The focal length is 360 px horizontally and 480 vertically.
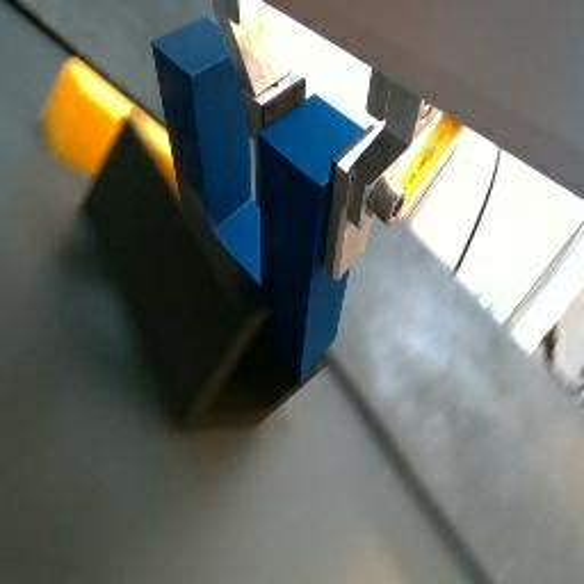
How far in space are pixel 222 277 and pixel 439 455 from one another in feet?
0.88

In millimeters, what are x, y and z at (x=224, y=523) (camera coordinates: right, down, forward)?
(-21, 61, 126)

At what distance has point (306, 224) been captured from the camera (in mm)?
126

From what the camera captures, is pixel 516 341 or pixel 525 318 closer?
pixel 516 341

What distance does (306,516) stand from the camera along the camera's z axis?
16.5cm

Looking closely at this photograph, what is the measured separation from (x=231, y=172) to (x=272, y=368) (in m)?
0.08

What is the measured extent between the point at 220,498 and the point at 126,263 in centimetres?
9.2

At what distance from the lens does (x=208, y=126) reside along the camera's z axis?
0.16 meters

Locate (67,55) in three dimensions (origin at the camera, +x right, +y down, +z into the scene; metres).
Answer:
(-0.232, -0.191, 0.377)

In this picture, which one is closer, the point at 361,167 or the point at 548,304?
the point at 361,167

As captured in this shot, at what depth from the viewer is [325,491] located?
0.19 meters

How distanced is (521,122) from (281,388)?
150 mm

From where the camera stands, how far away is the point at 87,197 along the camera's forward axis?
0.19m

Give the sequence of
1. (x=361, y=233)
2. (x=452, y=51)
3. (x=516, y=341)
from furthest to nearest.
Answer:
(x=516, y=341) → (x=361, y=233) → (x=452, y=51)

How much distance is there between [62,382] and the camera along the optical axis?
11.4 centimetres

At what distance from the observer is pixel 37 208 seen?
0.539 ft

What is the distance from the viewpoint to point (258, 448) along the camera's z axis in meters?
0.17

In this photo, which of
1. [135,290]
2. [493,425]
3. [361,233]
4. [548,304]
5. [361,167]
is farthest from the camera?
[548,304]

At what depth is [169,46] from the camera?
0.15m

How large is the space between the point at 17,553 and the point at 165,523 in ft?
0.13

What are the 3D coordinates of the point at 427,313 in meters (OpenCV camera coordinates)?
(0.159, 0.016, 0.398)

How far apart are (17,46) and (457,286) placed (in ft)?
1.52

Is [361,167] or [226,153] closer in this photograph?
[361,167]
